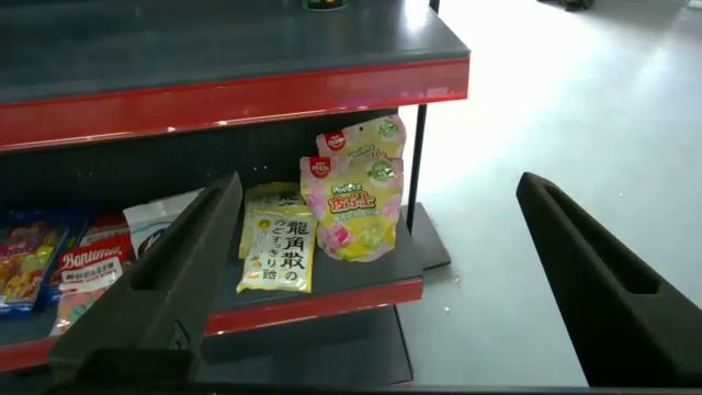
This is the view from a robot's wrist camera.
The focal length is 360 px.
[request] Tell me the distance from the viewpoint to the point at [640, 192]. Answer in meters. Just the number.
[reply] 1.63
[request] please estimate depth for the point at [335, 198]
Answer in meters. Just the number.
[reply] 0.61
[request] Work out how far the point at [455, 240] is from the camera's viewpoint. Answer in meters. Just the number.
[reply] 1.44
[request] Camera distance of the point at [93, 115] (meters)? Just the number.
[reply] 0.31
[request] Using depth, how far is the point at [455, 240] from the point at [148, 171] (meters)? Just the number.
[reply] 1.10
